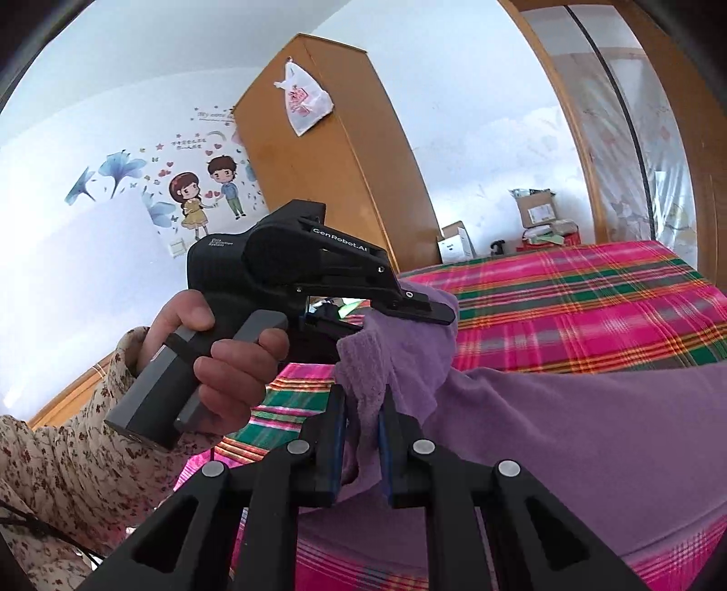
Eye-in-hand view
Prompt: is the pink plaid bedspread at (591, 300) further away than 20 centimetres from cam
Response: yes

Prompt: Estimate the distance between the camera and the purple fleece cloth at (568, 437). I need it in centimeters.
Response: about 15.7 centimetres

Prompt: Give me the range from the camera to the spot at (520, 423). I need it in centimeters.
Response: about 19.2 centimetres

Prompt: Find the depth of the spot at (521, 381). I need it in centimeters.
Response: about 22.4 centimetres

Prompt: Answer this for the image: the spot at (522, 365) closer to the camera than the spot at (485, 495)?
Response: no

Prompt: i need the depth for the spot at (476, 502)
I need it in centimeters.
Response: about 6.3 centimetres

